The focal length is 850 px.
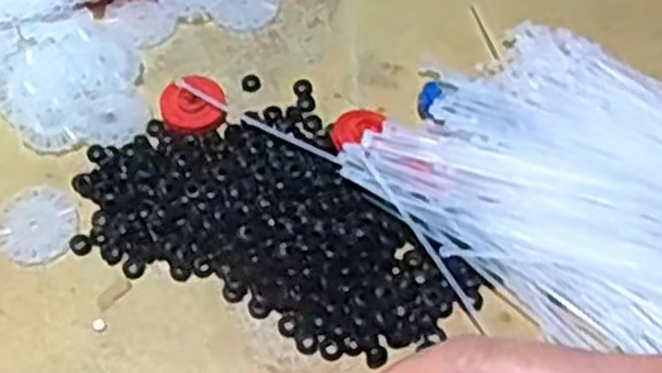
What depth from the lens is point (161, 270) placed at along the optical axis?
1.254 ft

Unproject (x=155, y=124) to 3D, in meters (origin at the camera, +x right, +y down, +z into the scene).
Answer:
(-0.088, -0.031, 0.422)

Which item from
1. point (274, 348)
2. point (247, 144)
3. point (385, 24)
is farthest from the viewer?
point (385, 24)

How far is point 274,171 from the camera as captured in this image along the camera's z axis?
39.5 centimetres

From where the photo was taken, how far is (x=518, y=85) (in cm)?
43.2

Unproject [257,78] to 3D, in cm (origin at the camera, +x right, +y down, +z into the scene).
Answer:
(-3.8, -5.6, 44.2)

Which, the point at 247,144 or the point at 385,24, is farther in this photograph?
the point at 385,24

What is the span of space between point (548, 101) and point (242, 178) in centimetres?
15.0

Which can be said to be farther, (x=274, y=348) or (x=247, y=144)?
(x=247, y=144)

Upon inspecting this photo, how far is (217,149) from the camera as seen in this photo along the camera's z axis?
16.00 inches

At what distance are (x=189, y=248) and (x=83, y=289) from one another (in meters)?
0.052

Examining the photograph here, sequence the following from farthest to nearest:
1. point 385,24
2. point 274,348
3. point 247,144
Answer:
1. point 385,24
2. point 247,144
3. point 274,348

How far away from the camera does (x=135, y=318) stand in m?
0.370

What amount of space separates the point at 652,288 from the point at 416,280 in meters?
0.093

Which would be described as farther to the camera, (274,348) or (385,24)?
(385,24)

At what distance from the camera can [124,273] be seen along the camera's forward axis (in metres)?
0.379

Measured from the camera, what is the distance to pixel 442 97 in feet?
1.384

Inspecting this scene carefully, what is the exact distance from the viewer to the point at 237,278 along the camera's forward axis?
1.237 ft

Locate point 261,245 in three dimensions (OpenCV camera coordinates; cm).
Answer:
(-3.1, 2.6, 37.5)

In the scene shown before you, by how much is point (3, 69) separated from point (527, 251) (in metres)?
0.267

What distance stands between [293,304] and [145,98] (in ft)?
0.461

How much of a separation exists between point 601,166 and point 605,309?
0.224ft

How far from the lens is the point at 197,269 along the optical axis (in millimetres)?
382
